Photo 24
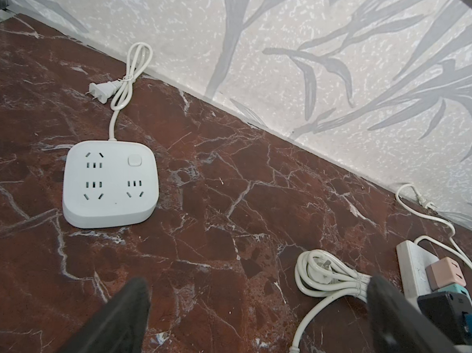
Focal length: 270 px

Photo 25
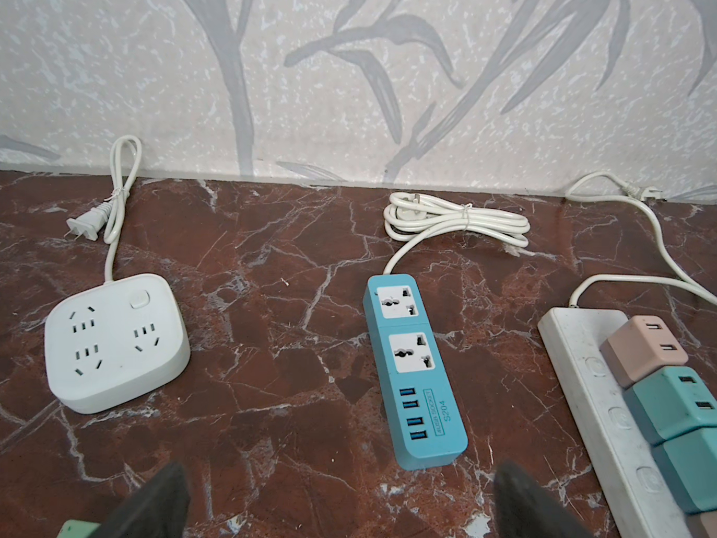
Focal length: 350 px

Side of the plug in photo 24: left.
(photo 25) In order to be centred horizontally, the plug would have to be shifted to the left.
